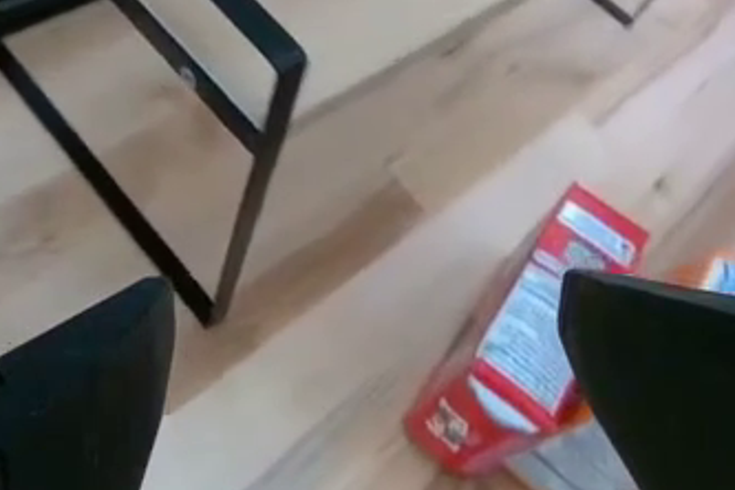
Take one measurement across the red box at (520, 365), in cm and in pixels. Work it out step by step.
Actual size ≈ 13.7 cm
Edges: (454, 470), (617, 213)
Apparent size = √((617 - 454)² + (470 - 213)²) = 304 px
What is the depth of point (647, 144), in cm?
46.9
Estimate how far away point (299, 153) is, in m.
0.401
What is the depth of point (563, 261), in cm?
30.5
